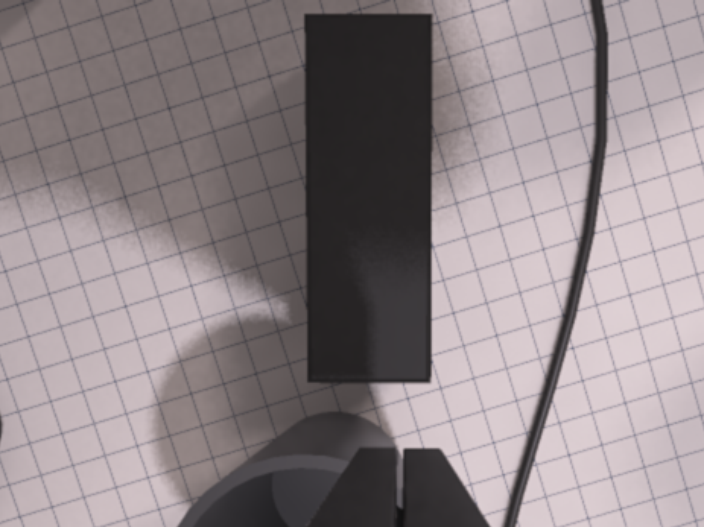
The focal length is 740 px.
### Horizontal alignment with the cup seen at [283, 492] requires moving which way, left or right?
left

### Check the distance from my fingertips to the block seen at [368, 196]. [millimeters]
about 79 mm

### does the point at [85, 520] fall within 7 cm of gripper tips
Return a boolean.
false

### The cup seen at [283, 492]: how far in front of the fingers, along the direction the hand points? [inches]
about 3.8 in

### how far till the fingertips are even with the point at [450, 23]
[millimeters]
about 103 mm

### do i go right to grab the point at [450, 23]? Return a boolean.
true

